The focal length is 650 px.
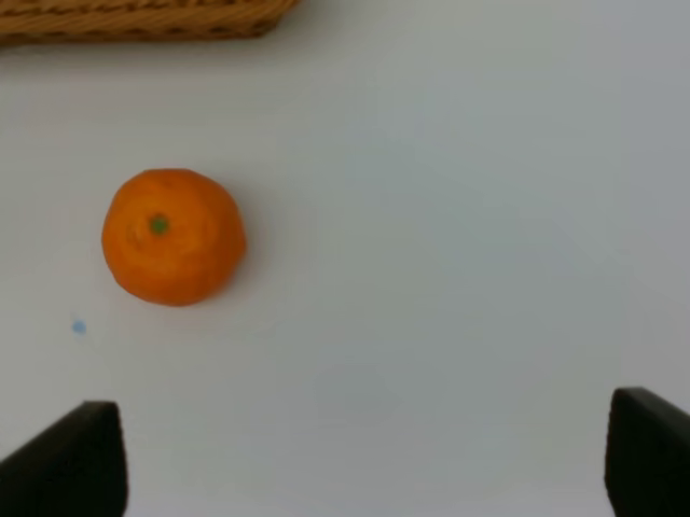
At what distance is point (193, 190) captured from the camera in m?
0.345

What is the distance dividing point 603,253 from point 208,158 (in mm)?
242

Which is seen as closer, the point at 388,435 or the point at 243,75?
the point at 388,435

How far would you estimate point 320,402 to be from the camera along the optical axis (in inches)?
14.00

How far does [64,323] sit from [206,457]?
112 millimetres

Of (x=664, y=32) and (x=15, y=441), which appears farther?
(x=664, y=32)

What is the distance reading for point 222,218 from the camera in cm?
34.6

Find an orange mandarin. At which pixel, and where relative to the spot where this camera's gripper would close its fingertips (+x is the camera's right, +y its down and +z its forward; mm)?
(173,237), offset (-92, -44, 216)

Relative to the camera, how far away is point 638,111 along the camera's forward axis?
40.7 cm

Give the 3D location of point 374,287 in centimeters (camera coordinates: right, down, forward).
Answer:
(1.8, 1.4, 37.5)

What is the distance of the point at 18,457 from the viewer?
0.096 metres

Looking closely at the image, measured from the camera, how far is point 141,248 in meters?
0.336

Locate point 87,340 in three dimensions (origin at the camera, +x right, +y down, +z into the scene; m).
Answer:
(-0.144, 0.044, 0.369)

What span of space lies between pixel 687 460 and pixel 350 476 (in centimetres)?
26.9

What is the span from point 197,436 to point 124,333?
0.073 metres

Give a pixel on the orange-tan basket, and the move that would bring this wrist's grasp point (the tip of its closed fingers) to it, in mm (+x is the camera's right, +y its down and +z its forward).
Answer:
(141,18), offset (-113, -163, 234)

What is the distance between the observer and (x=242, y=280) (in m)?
0.377

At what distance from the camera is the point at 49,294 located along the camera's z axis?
37.7 cm
